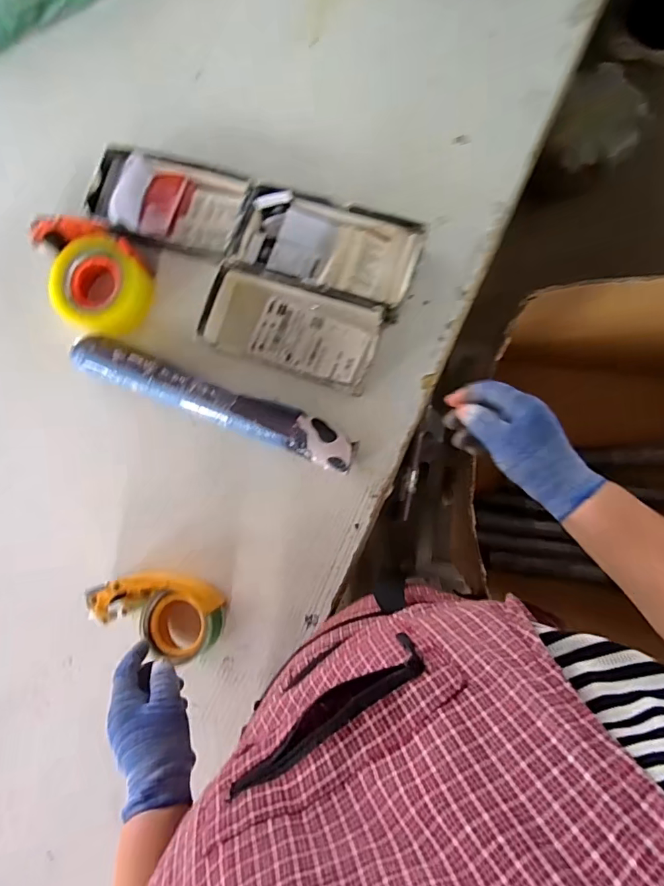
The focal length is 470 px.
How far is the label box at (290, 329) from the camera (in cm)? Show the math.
Opposite edges: (207, 299), (375, 352)
True span ≈ 22.0 cm
Apparent span = √((375 − 207)² + (352 − 299)²) = 176 px
Depth = focal length × true span / apparent span = 470 × 22.0 / 176 = 58.8 cm
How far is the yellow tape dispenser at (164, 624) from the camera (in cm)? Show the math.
Opposite edges: (91, 588), (209, 648)
True span ≈ 15.8 cm
Apparent span = √((209 − 91)² + (648 − 588)²) = 132 px
Depth = focal length × true span / apparent span = 470 × 15.8 / 132 = 56.3 cm
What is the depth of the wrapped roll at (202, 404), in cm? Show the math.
Opposite edges: (76, 343), (353, 457)
True span ≈ 38.4 cm
Apparent span = √((353 − 76)² + (457 − 343)²) = 300 px
Depth = focal length × true span / apparent span = 470 × 38.4 / 300 = 60.2 cm
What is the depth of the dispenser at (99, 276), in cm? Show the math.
Opposite edges: (47, 279), (155, 279)
True span ≈ 14.2 cm
Apparent span = 155 − 47 = 108 px
Depth = focal length × true span / apparent span = 470 × 14.2 / 108 = 61.8 cm
